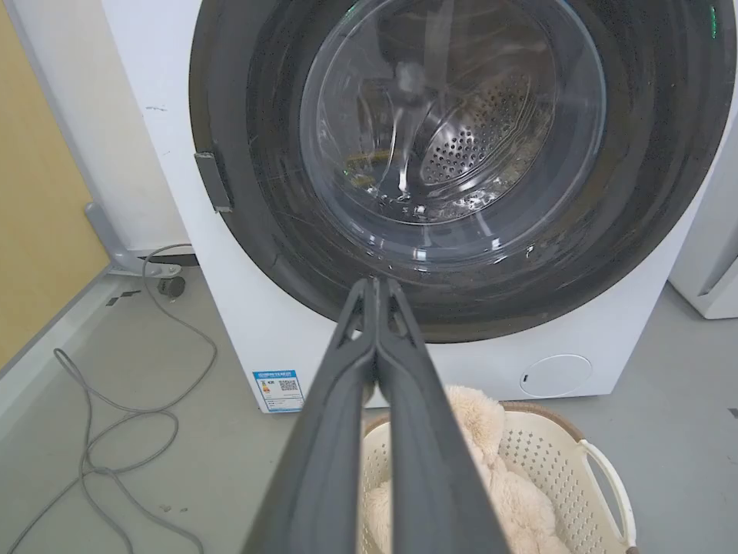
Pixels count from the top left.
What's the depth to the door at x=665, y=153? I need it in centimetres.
Approx. 33 cm.
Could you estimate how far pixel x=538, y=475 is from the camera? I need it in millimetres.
Approx. 489 mm.
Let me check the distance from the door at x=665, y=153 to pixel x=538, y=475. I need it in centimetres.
Approx. 42 cm.
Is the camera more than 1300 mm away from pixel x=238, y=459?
No.
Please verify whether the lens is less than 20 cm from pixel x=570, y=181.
No.
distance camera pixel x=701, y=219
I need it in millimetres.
Approx. 728 mm.
